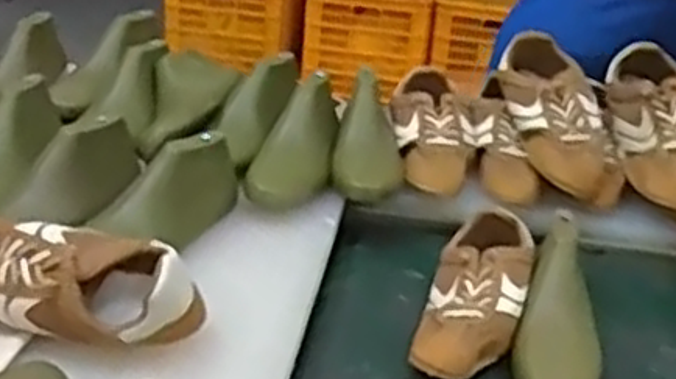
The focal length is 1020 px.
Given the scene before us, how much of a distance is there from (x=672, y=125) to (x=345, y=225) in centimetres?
41.7

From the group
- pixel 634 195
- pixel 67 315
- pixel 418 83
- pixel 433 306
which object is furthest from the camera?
pixel 418 83

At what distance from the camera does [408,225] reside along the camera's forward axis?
128.0cm

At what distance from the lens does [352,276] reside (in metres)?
1.169

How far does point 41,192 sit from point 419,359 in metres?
0.459

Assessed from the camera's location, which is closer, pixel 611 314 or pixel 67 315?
pixel 67 315

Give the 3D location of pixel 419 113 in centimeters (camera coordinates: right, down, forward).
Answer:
(10.8, -10.0, 133.1)

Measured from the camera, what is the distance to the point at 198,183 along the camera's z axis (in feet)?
3.716

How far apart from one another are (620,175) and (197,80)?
564 millimetres

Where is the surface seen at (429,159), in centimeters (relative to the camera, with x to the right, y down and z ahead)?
(11.5, -3.7, 127.8)

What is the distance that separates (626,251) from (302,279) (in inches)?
17.65

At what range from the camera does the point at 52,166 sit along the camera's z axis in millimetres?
1127

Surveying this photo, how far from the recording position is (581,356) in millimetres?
999

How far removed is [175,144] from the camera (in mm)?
1121

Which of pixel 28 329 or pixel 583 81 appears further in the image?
pixel 583 81

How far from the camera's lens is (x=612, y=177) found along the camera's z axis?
1.252 m

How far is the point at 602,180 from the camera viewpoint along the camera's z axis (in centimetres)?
122.5

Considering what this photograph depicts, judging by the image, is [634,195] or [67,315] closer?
[67,315]

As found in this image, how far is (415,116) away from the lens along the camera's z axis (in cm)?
133.1

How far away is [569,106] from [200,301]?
0.550 m

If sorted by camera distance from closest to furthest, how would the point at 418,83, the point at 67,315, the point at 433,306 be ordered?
the point at 67,315
the point at 433,306
the point at 418,83

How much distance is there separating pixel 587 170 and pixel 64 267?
24.36 inches

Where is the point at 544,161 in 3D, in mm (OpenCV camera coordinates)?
(253, -34, 1236)
